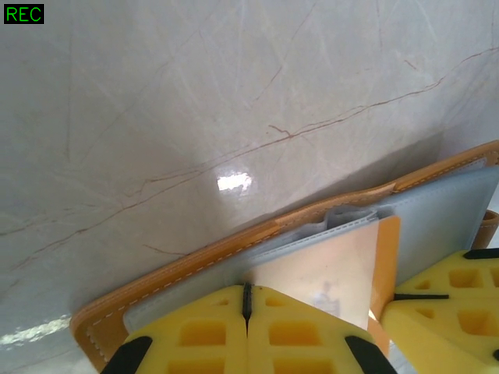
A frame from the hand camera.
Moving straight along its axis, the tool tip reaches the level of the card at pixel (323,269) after 1 cm.
